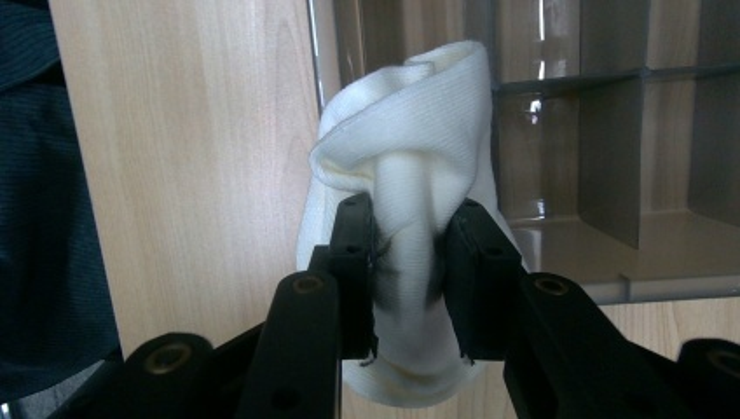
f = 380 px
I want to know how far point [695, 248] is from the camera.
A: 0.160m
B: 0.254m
A
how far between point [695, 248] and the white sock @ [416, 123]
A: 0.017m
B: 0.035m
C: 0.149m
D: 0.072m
C
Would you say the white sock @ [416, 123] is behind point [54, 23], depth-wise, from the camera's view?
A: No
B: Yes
A
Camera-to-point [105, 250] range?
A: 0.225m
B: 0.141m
A
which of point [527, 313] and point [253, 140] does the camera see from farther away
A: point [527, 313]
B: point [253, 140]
B
